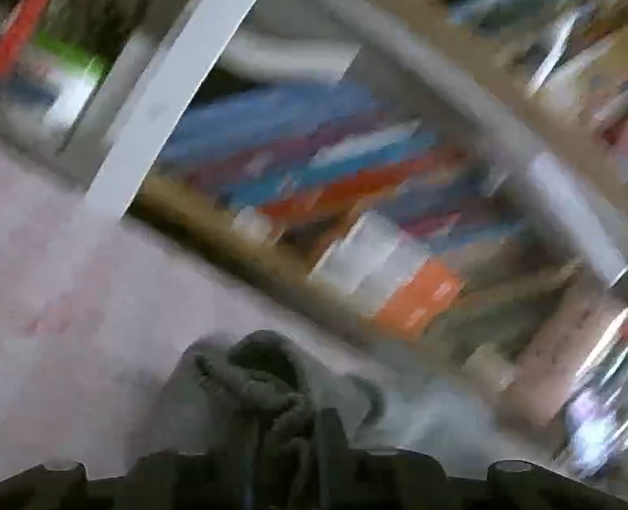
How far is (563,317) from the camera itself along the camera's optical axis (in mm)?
689

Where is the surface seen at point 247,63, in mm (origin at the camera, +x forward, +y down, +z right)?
(542, -178, -60)

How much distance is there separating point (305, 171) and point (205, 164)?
10.4 cm

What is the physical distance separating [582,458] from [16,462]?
2.328ft

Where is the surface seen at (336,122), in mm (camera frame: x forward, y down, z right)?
(624, -139, 24)

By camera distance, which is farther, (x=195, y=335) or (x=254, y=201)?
(x=254, y=201)

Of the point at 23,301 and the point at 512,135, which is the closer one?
the point at 23,301

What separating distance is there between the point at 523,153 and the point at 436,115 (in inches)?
7.41

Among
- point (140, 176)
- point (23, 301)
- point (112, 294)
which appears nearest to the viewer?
point (23, 301)

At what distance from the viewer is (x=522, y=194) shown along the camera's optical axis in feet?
2.083

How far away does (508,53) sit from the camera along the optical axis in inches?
24.85

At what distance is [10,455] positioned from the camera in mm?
198

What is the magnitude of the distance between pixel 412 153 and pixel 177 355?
382 mm

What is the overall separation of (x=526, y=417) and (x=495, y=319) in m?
0.129

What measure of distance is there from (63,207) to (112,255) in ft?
0.215

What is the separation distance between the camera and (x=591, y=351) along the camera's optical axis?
2.211 feet

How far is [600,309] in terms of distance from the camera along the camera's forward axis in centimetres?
66.6

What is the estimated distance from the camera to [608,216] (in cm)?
75.8

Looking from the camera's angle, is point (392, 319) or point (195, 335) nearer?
point (195, 335)

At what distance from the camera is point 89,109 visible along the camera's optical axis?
55.9cm

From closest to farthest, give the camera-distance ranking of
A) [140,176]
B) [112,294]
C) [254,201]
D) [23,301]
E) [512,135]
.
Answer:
[23,301] → [112,294] → [140,176] → [254,201] → [512,135]

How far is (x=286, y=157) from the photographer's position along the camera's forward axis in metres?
0.622

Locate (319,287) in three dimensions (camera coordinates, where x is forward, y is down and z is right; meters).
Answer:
(0.603, 0.032, 0.005)
